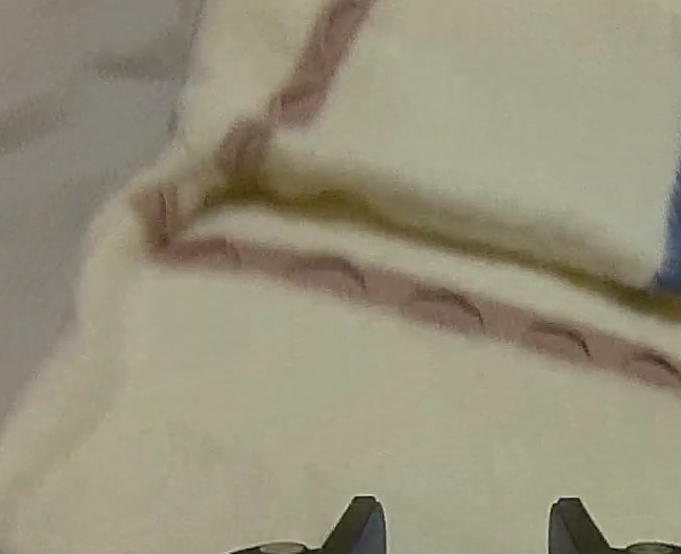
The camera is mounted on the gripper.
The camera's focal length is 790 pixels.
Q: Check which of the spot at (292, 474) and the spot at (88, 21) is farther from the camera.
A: the spot at (88, 21)
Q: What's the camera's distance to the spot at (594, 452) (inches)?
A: about 7.8 inches
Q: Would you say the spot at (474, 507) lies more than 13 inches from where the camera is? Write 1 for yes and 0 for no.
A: 0
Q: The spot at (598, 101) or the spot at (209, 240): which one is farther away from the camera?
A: the spot at (598, 101)
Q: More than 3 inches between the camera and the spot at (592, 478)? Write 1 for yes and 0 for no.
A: 1
